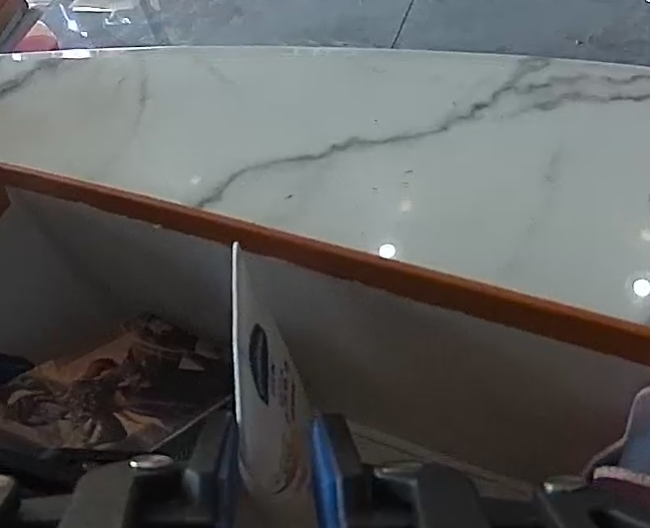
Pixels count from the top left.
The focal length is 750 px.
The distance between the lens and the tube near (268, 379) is 5.3 inches.
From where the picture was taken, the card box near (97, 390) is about 8.9 inches away.
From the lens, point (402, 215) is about 13.3 inches away.
